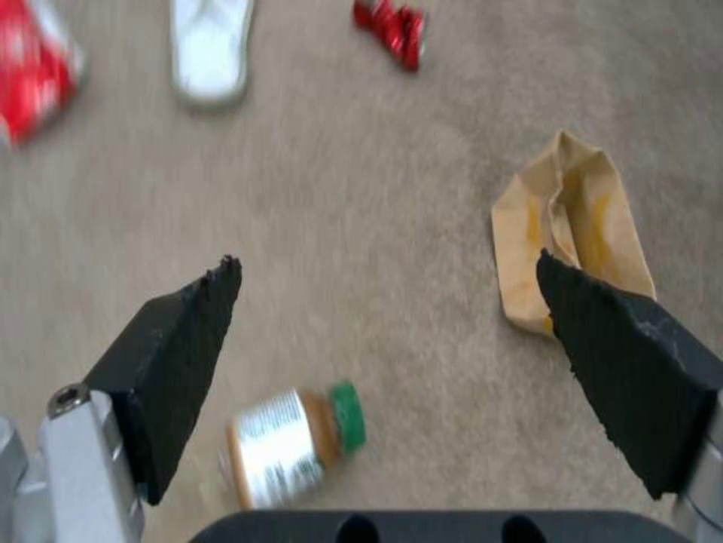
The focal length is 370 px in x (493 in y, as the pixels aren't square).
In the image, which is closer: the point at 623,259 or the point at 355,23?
the point at 623,259

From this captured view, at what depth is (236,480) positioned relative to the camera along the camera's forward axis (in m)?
0.24

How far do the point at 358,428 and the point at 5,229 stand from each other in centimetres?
35.4

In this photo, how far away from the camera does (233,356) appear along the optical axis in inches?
12.56

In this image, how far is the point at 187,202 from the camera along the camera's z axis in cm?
37.9

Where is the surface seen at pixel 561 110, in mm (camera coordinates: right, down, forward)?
(291, -175, 534)

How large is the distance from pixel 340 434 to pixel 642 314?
0.21 metres

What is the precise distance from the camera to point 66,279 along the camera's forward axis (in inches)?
12.84

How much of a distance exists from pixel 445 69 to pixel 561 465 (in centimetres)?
41.3

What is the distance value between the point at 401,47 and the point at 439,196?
0.18 metres

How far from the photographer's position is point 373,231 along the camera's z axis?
39.5 cm

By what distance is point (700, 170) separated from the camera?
0.52m

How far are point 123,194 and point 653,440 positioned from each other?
1.421 feet

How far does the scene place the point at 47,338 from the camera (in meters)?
0.30

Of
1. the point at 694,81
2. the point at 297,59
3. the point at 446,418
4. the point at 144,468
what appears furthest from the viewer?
the point at 694,81

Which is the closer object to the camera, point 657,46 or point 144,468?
point 144,468

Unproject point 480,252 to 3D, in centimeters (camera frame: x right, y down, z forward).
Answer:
(12.9, -1.5, 40.2)

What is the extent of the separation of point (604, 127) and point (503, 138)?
0.17 m

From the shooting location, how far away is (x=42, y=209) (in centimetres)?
35.2

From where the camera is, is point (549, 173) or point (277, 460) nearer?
point (277, 460)

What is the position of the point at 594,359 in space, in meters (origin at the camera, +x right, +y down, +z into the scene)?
(0.061, 0.018, 0.096)

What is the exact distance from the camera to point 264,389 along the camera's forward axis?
12.26 inches

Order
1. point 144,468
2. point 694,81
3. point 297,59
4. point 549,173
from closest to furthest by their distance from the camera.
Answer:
point 144,468, point 549,173, point 297,59, point 694,81
